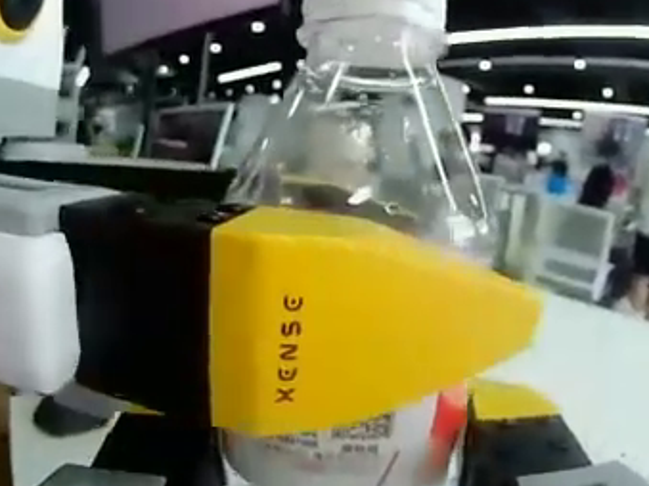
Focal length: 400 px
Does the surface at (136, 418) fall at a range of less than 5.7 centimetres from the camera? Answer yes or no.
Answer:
no
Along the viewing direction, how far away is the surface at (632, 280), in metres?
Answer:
~2.080 metres
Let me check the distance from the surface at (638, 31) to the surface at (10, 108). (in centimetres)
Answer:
~452.5 centimetres
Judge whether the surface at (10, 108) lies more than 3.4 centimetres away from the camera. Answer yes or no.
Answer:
yes
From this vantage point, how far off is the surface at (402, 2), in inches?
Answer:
~2.7 inches
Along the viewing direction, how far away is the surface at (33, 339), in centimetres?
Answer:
~3.9 centimetres
